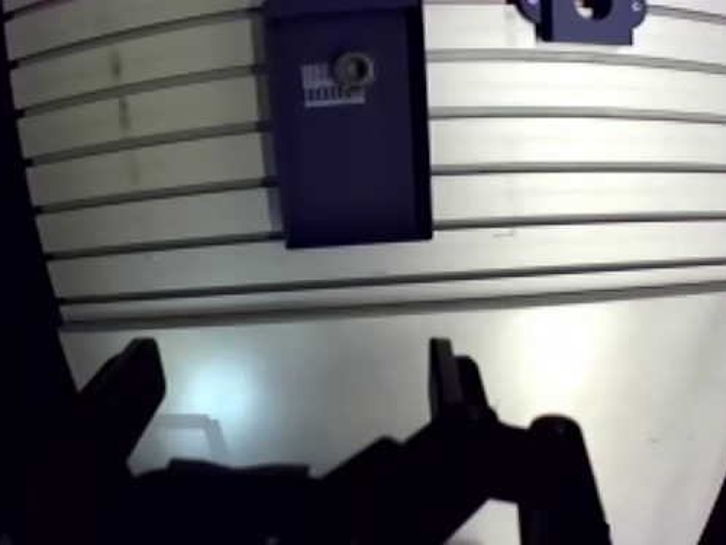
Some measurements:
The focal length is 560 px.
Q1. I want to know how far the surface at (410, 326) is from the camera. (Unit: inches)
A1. 20.4 inches.

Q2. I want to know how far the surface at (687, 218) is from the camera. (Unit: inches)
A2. 19.2 inches.

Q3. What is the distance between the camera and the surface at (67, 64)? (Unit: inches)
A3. 17.2 inches.

